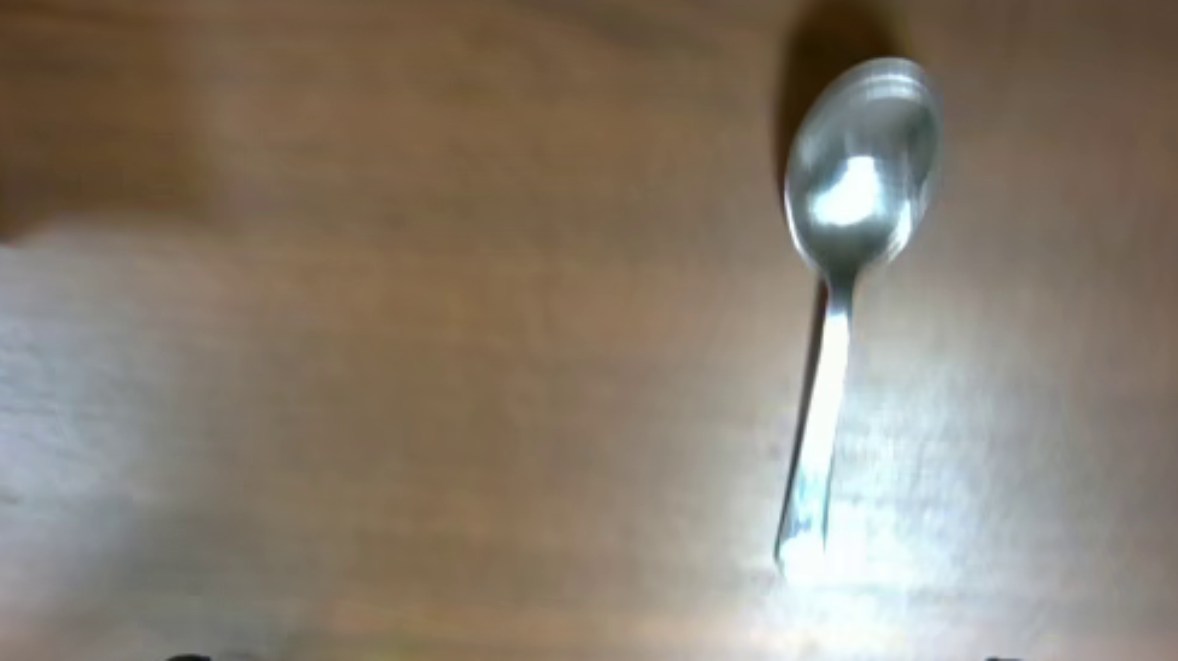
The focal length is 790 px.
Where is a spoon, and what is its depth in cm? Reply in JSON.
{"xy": [867, 138], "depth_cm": 22.5}
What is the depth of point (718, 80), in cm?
22.4
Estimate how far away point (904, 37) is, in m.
0.215
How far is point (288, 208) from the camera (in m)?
0.255
